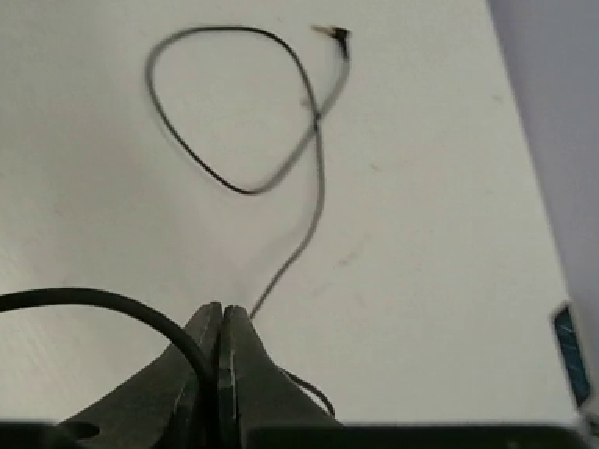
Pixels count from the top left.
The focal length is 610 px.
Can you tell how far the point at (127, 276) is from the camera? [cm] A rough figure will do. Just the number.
34
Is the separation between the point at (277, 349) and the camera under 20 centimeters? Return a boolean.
false
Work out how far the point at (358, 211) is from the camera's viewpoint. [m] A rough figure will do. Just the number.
0.43
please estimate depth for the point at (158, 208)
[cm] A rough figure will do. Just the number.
35
